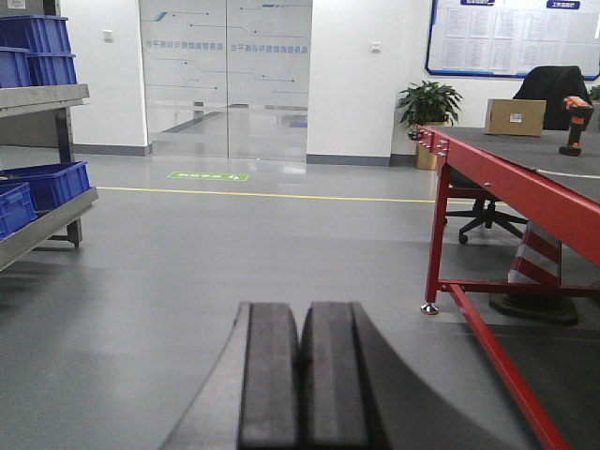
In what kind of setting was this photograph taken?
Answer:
An indoor workshop or industrial workspace
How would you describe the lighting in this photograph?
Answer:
Bright and fairly even
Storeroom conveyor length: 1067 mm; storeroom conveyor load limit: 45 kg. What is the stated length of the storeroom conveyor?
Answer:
1067 mm
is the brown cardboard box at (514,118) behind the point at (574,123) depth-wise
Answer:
Yep.
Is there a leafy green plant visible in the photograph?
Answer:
Yes, a leafy green plant is visible in the background.
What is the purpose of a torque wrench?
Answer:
A torque wrench is used to tighten a fastener to a specified torque.
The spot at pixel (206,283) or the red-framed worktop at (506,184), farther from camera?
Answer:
The spot at pixel (206,283).
